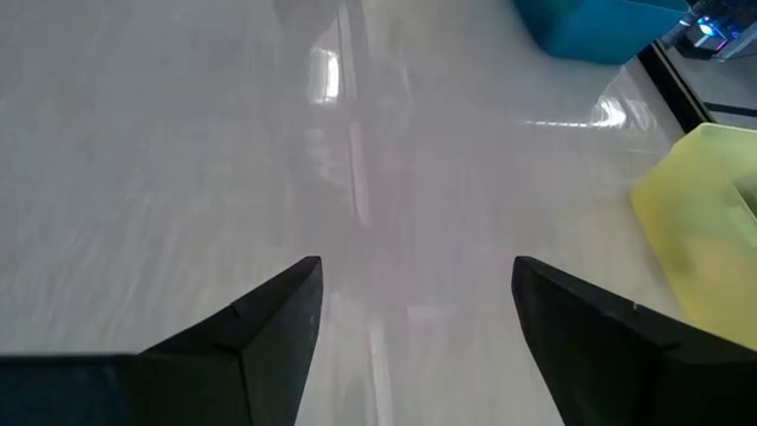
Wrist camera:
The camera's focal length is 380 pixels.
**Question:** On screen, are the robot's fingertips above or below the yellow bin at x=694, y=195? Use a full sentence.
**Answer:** The robot's fingertips appear below the yellow bin at x=694, y=195 in the image.

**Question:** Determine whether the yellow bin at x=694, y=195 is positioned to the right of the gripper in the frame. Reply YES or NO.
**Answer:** YES

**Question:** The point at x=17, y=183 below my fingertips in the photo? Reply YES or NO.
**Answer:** NO.

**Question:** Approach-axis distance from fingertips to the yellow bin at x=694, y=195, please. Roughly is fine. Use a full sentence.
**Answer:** The axial distance from the jaws to the yellow bin at x=694, y=195 is 5 inches.

